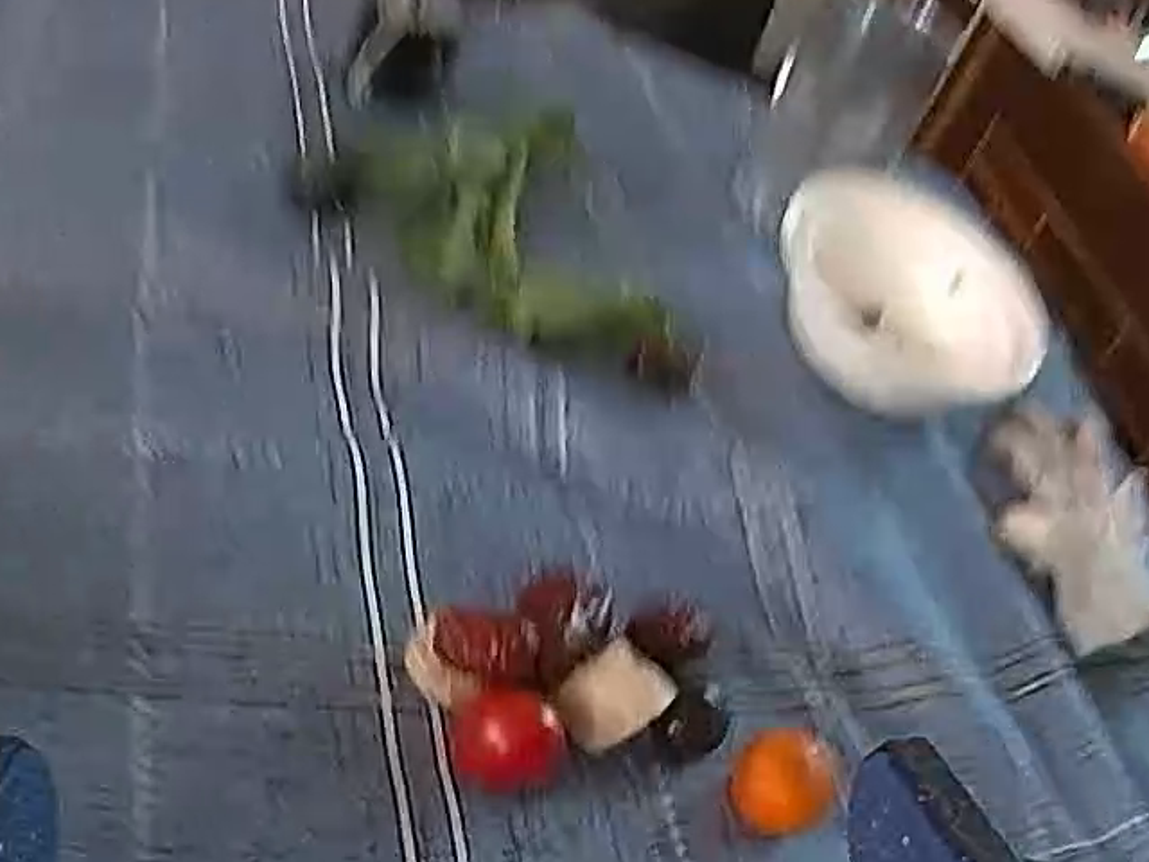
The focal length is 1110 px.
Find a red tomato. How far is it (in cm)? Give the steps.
Position in the image: (507, 738)
Endpoints: (451, 738), (566, 738)
Size in pixels = 566 − 451 = 115 px
True size ≈ 3.1 cm
Depth = focal length × true size ÷ size in pixels = 1110 × 3.1 ÷ 115 = 29.9 cm
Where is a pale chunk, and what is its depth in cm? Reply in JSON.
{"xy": [614, 694], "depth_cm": 30.8}
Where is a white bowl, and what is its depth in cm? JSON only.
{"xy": [911, 295], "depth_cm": 54.8}
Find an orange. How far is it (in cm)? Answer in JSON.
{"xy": [780, 783], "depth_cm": 30.9}
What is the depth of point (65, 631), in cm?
29.0
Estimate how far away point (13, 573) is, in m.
0.296
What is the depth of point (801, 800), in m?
0.308
